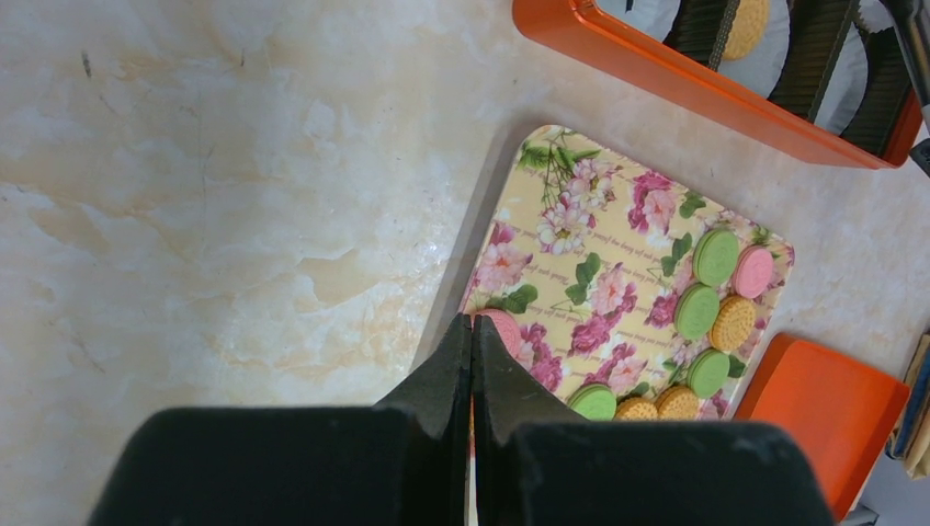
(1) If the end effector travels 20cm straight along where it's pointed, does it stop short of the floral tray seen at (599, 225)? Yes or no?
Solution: no
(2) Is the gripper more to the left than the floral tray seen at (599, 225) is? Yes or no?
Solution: yes
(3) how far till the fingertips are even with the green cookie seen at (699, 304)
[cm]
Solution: ~13.3cm
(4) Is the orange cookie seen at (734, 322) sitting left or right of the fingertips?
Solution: right
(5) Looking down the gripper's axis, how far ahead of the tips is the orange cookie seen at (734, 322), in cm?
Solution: ~13.4cm
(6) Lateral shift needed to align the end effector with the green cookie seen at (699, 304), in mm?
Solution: right by 177mm
